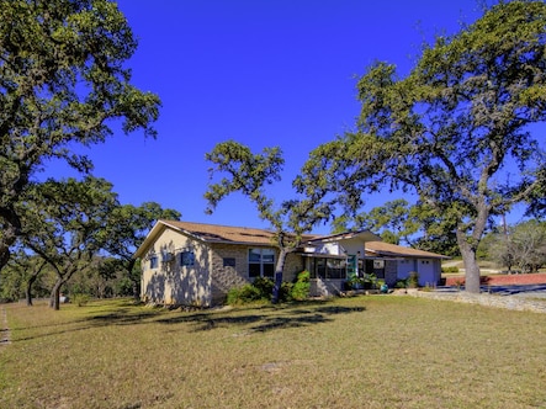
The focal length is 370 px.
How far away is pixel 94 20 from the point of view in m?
8.98

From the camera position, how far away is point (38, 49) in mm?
9058

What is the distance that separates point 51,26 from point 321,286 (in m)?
18.6

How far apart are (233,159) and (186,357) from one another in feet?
39.4

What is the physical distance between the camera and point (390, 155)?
19.3 metres

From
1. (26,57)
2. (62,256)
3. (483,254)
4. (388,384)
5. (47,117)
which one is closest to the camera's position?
(388,384)

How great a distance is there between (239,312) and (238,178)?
6.76m

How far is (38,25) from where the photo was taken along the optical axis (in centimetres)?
868

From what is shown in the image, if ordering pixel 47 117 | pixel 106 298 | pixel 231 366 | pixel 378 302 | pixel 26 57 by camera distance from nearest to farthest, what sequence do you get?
pixel 231 366 < pixel 26 57 < pixel 47 117 < pixel 378 302 < pixel 106 298

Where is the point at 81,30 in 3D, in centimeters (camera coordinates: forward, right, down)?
(904, -490, -446)

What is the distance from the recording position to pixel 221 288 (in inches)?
753

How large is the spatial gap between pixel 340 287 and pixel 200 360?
56.0ft

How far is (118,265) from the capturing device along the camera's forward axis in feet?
102

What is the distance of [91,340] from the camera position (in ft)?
35.2

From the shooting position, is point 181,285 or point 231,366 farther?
point 181,285

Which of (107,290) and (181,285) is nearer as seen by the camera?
(181,285)

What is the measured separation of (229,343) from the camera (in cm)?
973

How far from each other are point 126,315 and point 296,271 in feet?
32.4

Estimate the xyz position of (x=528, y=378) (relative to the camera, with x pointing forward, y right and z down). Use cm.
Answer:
(647, 415, 286)

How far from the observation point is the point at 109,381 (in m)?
6.45

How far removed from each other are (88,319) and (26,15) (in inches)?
524

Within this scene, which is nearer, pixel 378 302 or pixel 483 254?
pixel 378 302

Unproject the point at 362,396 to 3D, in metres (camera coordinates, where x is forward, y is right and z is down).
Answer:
(5.59, 1.30, 2.82)
